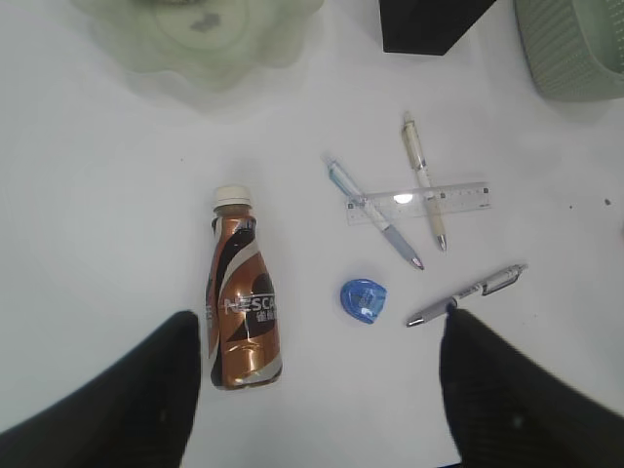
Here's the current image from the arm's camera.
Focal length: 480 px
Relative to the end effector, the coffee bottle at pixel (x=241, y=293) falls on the left.
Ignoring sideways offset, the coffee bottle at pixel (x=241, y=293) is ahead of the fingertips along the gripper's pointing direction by 229mm.
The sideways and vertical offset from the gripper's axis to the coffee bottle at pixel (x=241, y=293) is 60mm left and 119mm down.
